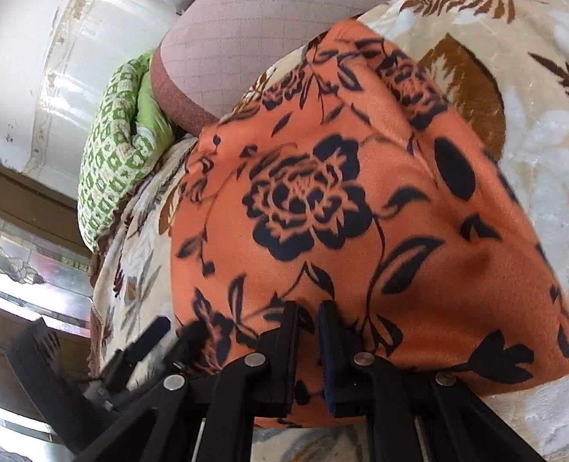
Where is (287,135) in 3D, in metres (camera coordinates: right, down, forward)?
(0.001, -0.065, 0.171)

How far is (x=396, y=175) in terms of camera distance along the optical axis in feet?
0.327

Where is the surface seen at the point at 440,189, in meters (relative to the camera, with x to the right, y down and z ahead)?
(0.062, -0.017, 0.091)

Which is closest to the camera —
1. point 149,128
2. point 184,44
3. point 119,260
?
point 184,44

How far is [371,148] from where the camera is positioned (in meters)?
0.111

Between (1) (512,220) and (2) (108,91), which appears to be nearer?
(1) (512,220)

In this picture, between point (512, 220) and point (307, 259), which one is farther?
point (307, 259)

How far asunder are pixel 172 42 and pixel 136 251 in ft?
1.304

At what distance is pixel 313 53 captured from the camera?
16.0cm

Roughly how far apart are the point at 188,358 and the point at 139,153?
40.9 cm

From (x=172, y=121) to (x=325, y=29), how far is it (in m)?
0.355

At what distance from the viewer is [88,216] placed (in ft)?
1.768

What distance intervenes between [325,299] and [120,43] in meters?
0.822

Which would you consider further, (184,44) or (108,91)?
(108,91)

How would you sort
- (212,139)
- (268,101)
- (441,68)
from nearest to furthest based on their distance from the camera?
(441,68)
(268,101)
(212,139)

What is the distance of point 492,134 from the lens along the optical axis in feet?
0.359

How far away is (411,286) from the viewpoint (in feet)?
0.278

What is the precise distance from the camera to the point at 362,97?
119mm

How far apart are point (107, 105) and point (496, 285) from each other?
2.207 ft

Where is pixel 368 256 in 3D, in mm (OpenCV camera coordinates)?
(33, 10, 102)

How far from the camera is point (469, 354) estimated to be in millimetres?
63

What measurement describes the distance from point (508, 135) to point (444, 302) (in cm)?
10.9

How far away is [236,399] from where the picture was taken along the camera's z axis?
2.32 inches
